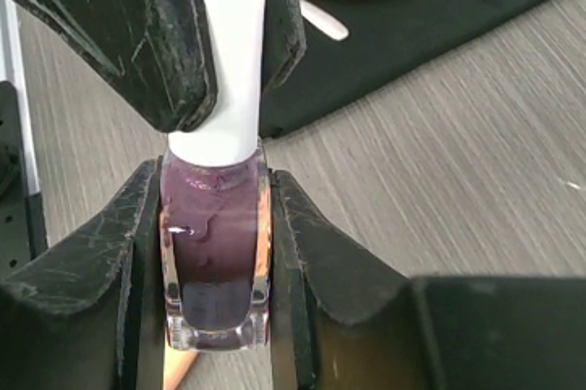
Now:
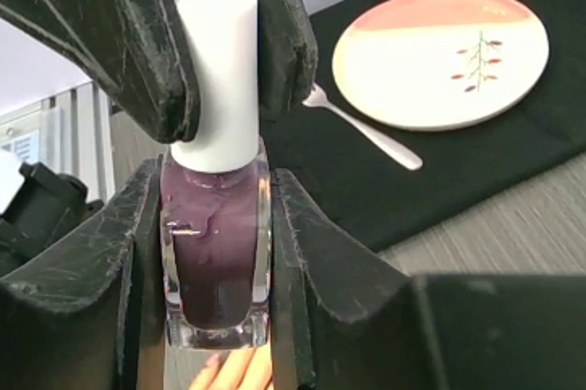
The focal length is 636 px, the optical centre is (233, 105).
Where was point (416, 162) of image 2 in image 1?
[342, 32]
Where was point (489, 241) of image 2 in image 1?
[413, 114]
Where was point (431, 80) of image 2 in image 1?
out of view
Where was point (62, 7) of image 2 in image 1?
moved
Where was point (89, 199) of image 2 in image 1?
out of view
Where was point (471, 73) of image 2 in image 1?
out of view
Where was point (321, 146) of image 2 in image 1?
hidden
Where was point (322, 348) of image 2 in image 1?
on the gripper
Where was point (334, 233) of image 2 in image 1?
on the gripper
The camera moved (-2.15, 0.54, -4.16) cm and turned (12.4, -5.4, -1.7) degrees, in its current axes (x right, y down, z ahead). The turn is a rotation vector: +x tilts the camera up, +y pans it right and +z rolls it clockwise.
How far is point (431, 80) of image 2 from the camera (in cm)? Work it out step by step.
In image 1: out of view, so can't triangulate
Depth by eye ~ 61.8 cm
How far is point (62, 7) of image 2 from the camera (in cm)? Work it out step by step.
In image 1: it moved, so can't triangulate
Depth by eye ~ 12.5 cm
